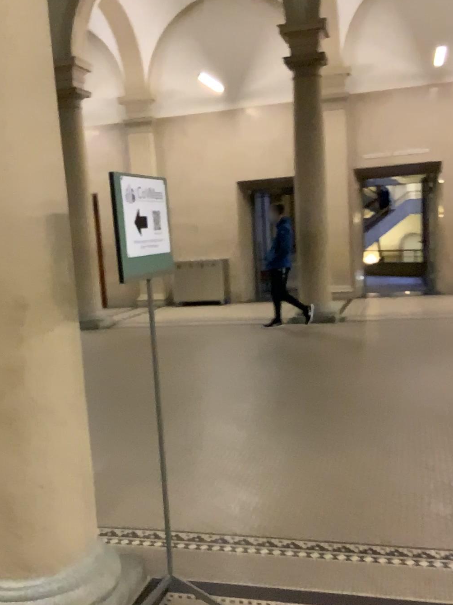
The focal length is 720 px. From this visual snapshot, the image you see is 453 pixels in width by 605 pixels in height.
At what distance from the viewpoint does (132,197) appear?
2.75 metres

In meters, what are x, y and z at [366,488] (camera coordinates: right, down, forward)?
(0.83, 1.11, 4.31)

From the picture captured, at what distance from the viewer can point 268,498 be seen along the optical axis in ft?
13.9

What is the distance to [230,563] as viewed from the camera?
3428 millimetres

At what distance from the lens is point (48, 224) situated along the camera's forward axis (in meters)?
2.74

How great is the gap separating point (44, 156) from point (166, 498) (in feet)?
7.96

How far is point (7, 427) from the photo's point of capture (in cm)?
271

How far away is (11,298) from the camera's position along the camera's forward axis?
8.77 ft

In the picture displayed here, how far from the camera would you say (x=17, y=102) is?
2650 mm

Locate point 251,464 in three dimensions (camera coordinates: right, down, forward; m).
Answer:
(0.17, 1.09, 4.85)

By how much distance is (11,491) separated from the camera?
2744mm

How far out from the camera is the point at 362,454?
4885mm

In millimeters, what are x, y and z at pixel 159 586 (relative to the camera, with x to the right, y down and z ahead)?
(-300, 1284, 3215)
